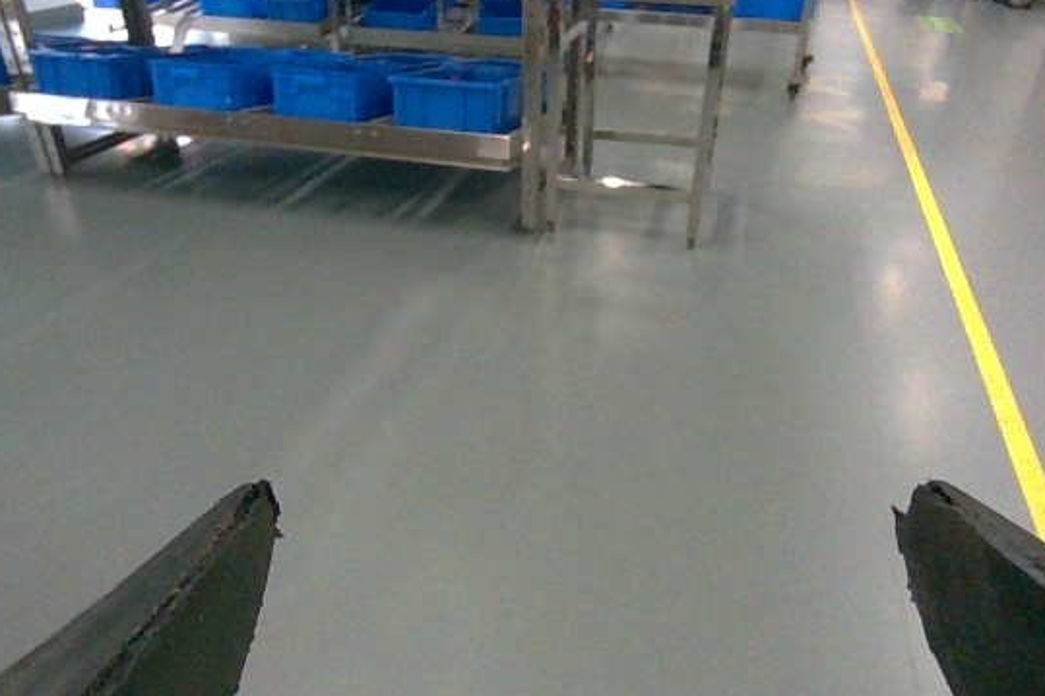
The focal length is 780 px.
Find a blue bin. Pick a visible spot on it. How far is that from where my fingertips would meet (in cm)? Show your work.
Where the fingertips would meet: pixel (582, 504), depth ~ 10.1 cm
Blue bin: pixel (458, 97), depth ~ 234.5 cm
Forward = object depth - fingertip depth = 234.5 - 10.1 = 224.4 cm
Right of the fingertips ~ -17.3 cm
Down from the fingertips ~ -71.7 cm
Total distance = sqrt(forward**2 + right**2 + down**2) = sqrt(224.4**2 + (-17.3)**2 + (-71.7)**2) = 236.2 cm
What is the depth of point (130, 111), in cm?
266.9
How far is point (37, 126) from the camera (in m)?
2.956
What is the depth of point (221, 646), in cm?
8.5
